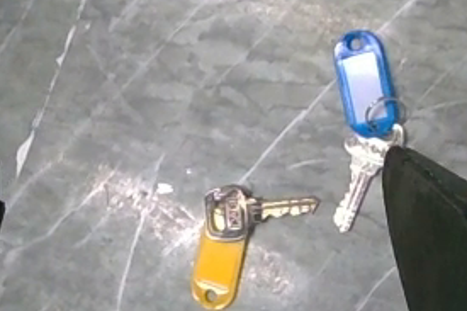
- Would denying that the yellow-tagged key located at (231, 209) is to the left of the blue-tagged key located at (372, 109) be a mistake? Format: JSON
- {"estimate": "yes"}
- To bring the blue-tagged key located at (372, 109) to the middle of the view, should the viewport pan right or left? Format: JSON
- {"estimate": "right"}
